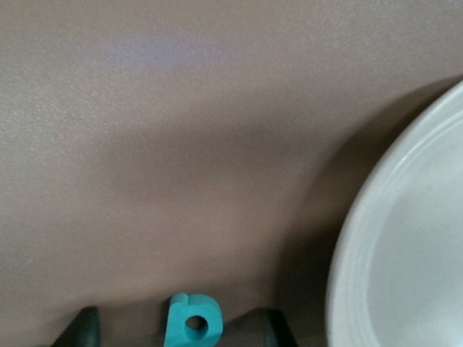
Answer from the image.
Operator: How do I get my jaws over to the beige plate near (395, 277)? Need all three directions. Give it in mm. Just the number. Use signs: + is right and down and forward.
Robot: 93, -28, -16
